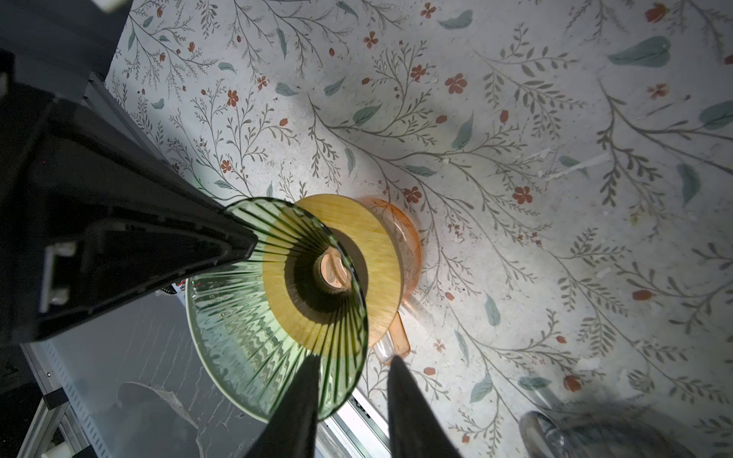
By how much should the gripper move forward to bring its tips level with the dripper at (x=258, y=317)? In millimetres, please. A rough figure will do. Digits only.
52
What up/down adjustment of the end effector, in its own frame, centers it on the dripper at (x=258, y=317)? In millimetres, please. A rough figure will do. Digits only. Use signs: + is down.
28
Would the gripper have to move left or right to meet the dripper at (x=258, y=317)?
left
